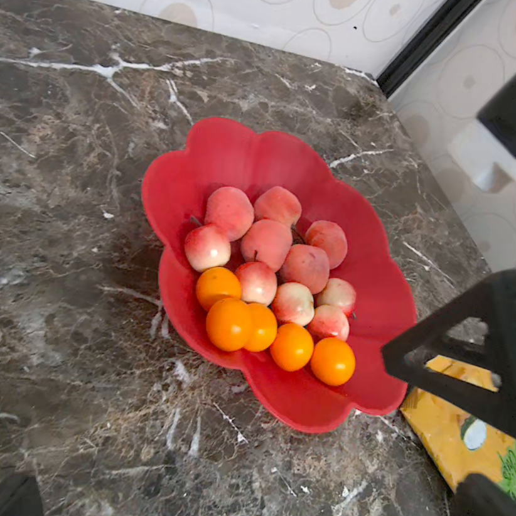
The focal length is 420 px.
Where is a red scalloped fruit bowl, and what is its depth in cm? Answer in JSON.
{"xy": [228, 155], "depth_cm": 36.6}
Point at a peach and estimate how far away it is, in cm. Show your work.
Location: (228, 207)
Opposite edges: (209, 196), (249, 226)
Apparent size = √((249 − 209)² + (226 − 196)²) = 50 px
Real size ≈ 3.9 cm
Distance from the camera = focal length × real size / apparent size = 420 × 3.9 / 50 = 32.8 cm
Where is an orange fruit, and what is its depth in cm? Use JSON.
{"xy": [333, 364], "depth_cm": 31.3}
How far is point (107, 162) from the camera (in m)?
0.341
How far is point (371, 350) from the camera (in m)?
0.350
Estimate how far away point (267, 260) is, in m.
0.342
